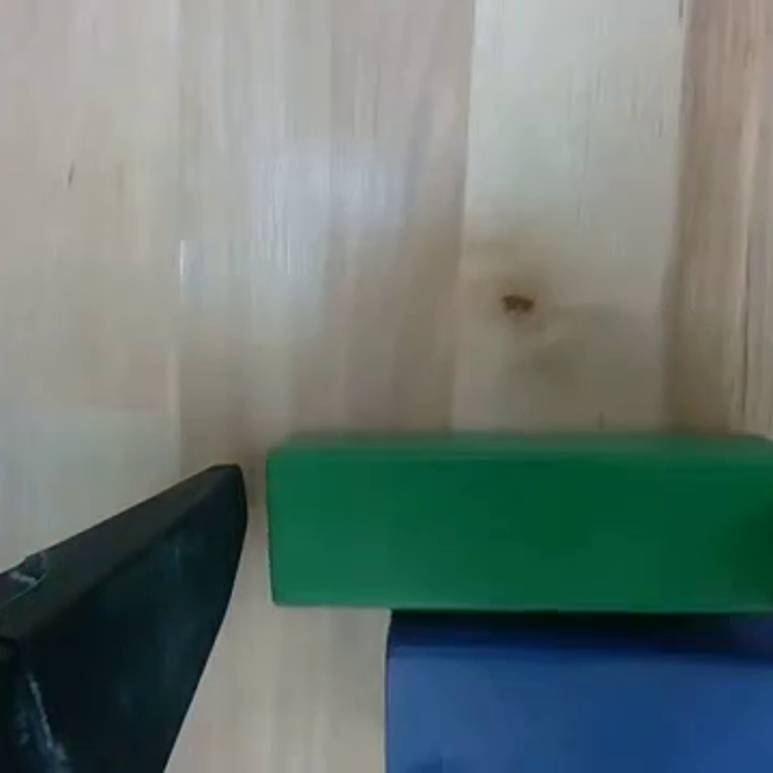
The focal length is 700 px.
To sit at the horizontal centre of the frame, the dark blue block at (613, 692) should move left.
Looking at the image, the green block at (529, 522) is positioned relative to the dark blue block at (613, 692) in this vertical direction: up.
